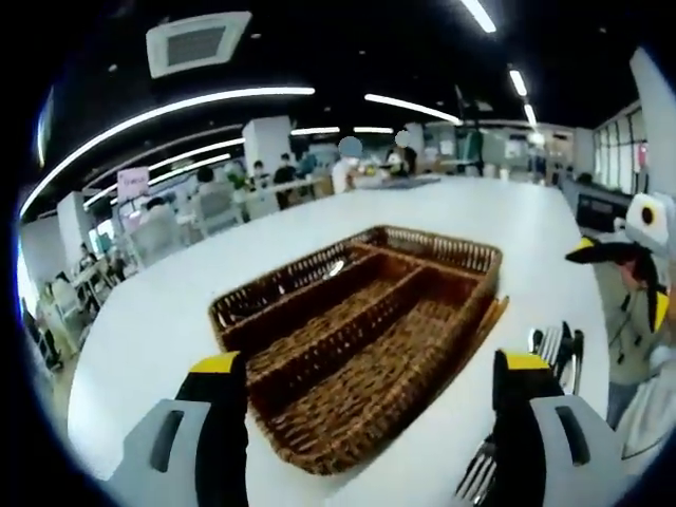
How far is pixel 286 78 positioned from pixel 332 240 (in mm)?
3605

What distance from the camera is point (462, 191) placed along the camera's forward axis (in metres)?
0.97

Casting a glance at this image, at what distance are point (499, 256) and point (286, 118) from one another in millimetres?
4595

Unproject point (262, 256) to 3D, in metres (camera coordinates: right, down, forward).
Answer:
(-0.238, -0.011, 0.515)

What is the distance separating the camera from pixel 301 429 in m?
0.14

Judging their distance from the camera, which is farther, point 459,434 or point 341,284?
point 341,284

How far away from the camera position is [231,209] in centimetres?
203.1

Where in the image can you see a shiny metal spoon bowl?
[335, 268]

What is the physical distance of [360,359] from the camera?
0.21 m

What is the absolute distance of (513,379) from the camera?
0.219 feet

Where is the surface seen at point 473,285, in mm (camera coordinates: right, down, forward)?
(135, 30, 240)

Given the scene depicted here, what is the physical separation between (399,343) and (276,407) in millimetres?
141

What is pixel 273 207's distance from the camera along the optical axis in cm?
254.2

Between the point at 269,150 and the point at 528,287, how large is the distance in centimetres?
430.2

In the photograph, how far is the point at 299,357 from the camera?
17.2 centimetres

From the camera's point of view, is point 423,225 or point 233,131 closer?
point 423,225

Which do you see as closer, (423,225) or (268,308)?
(268,308)

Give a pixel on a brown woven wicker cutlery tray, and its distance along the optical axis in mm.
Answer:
(465,317), 189 mm

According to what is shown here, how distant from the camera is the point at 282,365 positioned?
0.529ft
